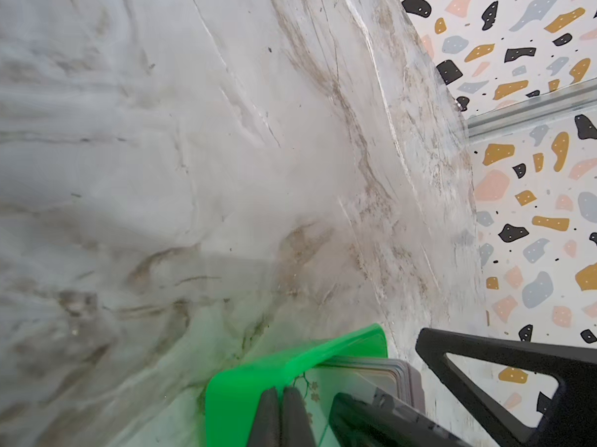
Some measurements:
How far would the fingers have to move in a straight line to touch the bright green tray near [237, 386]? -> 2.0 cm.
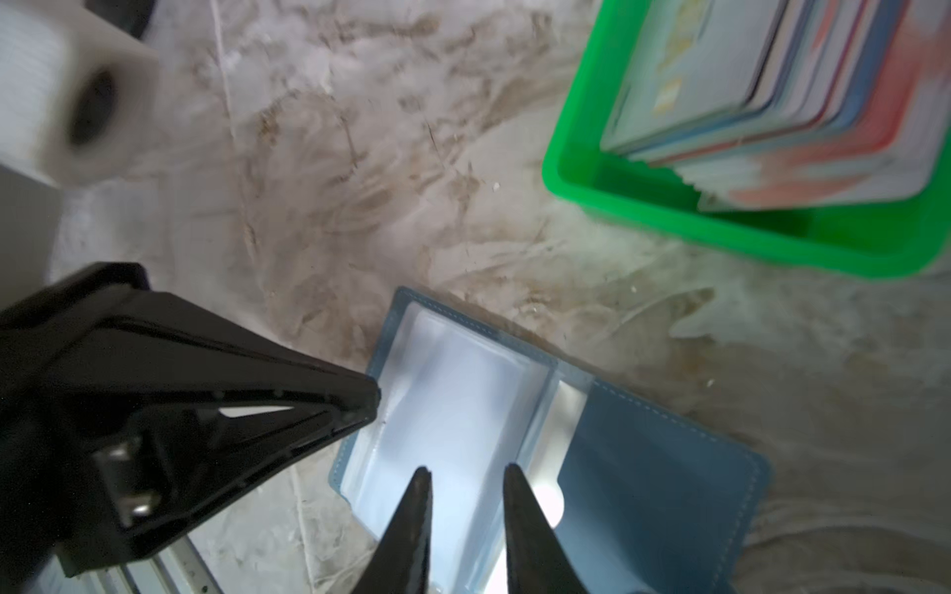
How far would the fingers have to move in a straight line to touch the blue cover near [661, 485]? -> 6.9 cm.
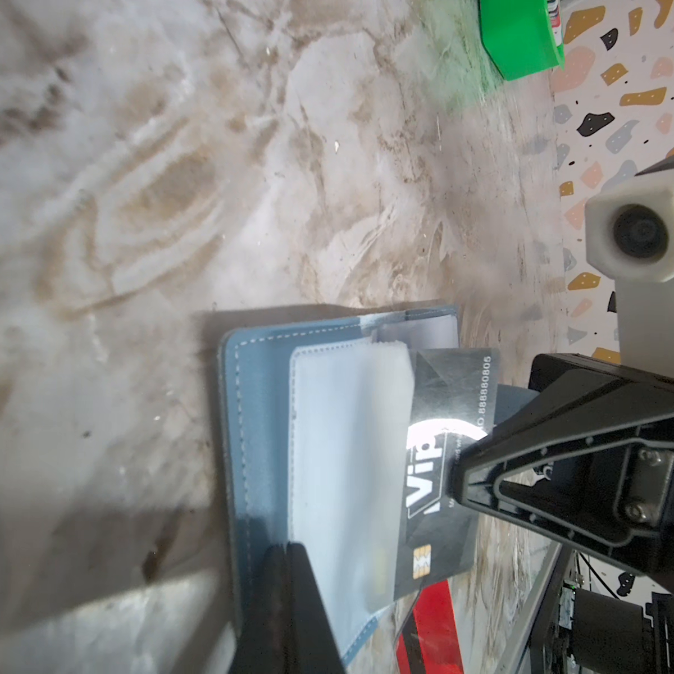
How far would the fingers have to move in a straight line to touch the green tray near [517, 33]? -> 35.9 cm.
